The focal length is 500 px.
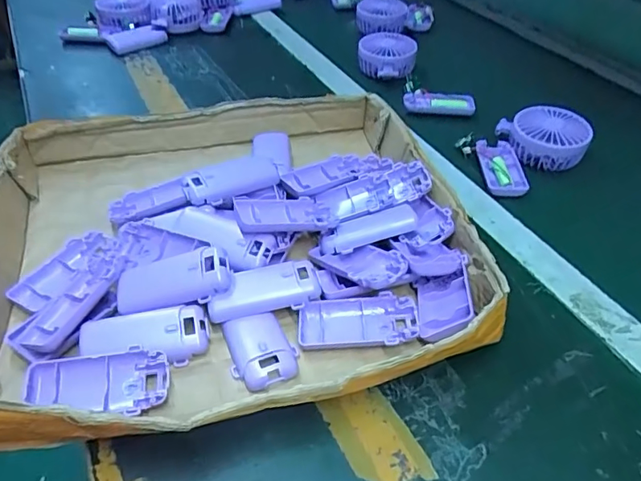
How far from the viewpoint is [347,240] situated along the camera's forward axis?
45.7 cm

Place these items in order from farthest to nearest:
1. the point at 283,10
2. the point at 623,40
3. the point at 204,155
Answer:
the point at 623,40
the point at 283,10
the point at 204,155

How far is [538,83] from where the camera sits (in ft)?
3.105

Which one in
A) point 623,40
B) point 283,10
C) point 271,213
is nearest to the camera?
point 271,213

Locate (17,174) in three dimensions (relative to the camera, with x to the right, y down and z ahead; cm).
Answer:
(-29.9, -6.5, 48.9)

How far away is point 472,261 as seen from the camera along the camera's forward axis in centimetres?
41.3

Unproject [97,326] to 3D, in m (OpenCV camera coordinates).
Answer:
(-0.174, 0.068, 0.388)

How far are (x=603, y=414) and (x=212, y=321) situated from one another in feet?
1.004

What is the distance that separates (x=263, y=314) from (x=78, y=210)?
263 mm

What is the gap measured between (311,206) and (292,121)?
0.554 ft

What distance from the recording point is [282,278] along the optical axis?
415 mm

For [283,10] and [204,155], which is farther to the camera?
[283,10]

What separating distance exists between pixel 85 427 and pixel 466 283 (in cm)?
29.4

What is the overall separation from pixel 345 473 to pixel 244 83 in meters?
0.626

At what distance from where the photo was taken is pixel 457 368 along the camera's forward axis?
0.400 metres

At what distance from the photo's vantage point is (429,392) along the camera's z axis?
14.89 inches

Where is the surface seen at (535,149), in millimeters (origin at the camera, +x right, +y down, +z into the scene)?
(254, -108, 586)

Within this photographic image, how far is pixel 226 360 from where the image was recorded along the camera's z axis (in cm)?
38.8

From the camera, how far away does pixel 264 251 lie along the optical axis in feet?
1.451

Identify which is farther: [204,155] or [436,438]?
[204,155]

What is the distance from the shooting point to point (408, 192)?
501 mm

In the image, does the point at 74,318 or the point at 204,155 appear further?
the point at 204,155

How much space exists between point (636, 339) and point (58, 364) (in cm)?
45.6
